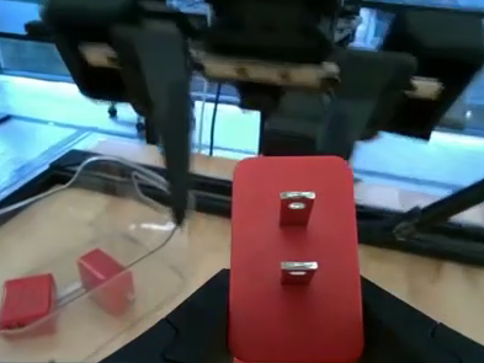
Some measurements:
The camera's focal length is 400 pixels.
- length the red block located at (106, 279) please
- 6.8 centimetres.
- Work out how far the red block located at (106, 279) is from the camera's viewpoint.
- 38.1 centimetres.
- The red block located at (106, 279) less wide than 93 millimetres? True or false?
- True.
